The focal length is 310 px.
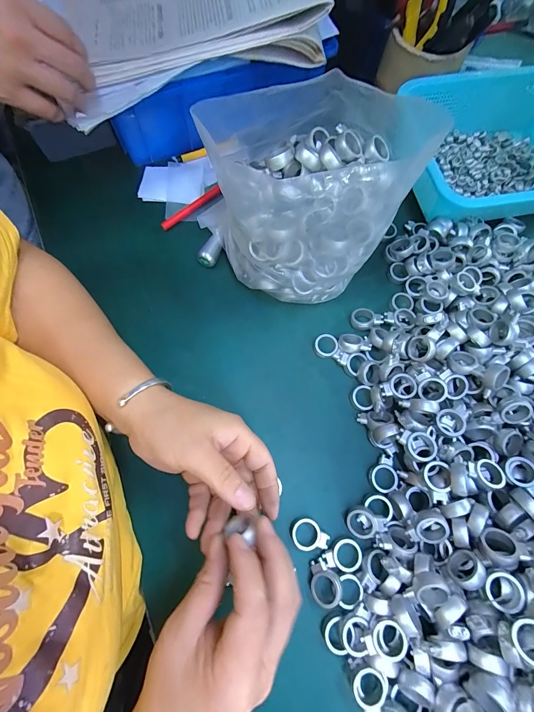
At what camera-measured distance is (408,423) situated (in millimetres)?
288

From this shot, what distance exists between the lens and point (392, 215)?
0.280 meters

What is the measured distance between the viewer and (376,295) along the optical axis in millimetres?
367

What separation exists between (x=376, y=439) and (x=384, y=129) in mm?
283

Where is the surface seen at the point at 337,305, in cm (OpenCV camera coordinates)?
(8.2, -5.9, 35.9)

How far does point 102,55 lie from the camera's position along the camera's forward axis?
32.9cm

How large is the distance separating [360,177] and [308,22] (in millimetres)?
192

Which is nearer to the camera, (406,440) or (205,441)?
(205,441)

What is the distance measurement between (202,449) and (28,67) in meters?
0.344

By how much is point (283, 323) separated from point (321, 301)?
51mm

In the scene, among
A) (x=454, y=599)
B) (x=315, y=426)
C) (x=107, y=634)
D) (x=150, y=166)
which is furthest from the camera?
(x=150, y=166)

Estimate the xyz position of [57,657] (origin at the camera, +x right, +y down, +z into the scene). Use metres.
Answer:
(-0.107, 0.154, 0.157)

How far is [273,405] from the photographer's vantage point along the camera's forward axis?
32.5cm

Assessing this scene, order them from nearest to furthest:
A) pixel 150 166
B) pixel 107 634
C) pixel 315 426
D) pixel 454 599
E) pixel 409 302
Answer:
pixel 107 634
pixel 454 599
pixel 315 426
pixel 409 302
pixel 150 166

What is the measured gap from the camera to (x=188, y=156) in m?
0.413

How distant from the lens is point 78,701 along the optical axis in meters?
0.157

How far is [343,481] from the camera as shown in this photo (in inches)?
11.82

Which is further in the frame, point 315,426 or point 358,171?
point 315,426

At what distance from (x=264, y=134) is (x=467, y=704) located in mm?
497

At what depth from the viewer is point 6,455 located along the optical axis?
6.57 inches

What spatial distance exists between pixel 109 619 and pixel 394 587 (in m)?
0.216

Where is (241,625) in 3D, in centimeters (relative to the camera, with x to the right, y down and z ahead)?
(-1.4, 14.6, 16.7)

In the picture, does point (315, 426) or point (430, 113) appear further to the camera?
point (315, 426)
